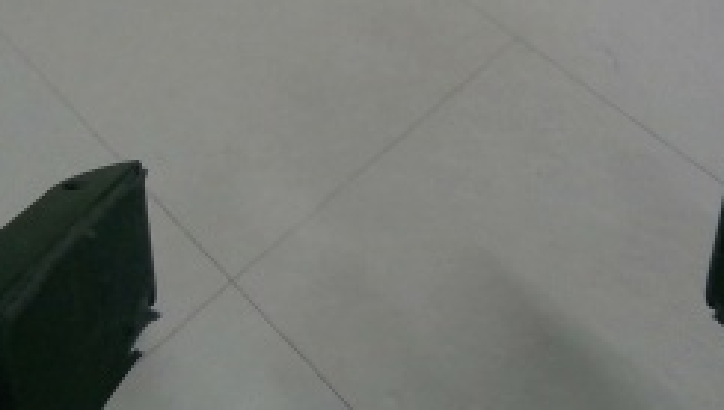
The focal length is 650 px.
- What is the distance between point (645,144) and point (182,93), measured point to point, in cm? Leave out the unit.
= 11.2
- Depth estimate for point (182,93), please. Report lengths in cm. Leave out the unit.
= 15.4
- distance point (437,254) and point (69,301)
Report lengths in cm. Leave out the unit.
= 8.3
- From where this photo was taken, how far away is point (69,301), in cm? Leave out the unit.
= 7.1
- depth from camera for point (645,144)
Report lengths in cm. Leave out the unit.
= 15.2
